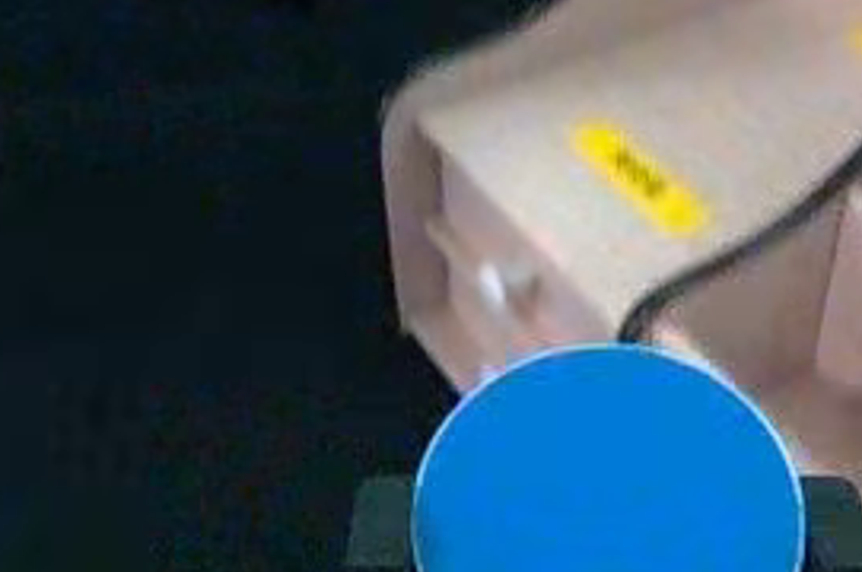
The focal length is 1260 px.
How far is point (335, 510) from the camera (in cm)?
34.8
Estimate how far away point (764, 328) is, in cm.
30.7
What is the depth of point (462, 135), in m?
0.350
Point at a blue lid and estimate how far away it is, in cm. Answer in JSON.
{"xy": [609, 503], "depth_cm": 15.0}
